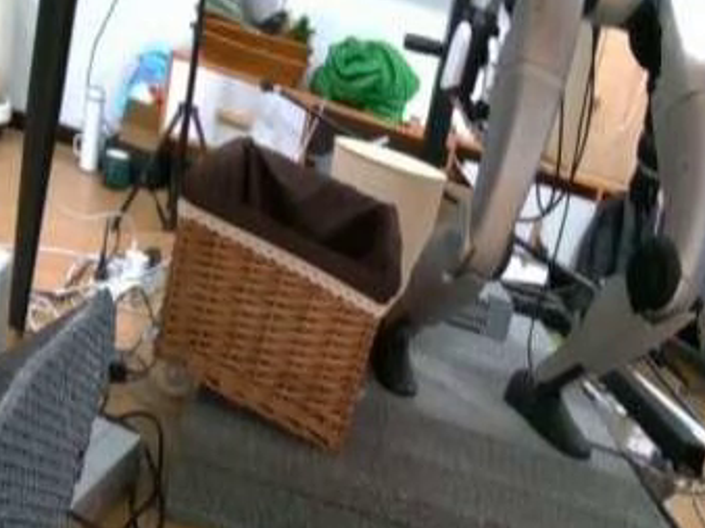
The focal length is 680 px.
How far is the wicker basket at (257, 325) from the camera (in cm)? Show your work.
Physical size ≈ 28.6 cm
Edge pixels: (169, 280), (362, 380)
Apparent size = sqrt((362 - 169)^2 + (380 - 280)^2) = 217 px
Distance from the camera = focal length * physical size / apparent size = 680 * 28.6 / 217 = 89.6 cm
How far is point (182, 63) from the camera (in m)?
2.197
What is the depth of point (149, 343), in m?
1.333
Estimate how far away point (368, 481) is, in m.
0.923
